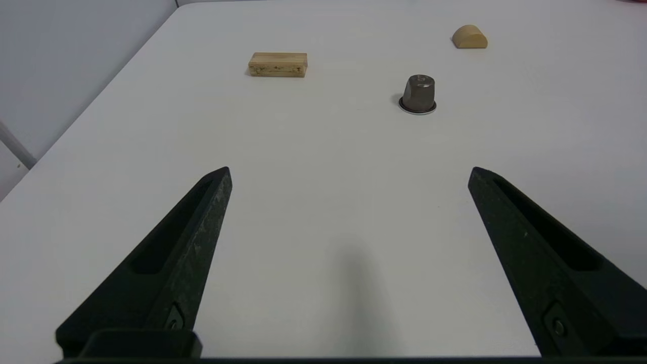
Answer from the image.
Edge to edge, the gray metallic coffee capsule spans 2.7 centimetres.
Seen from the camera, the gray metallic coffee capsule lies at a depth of 29.7 centimetres.
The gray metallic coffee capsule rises 2.8 centimetres from the table.
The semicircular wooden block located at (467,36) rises 1.9 centimetres from the table.
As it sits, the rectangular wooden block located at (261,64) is 1.8 centimetres tall.
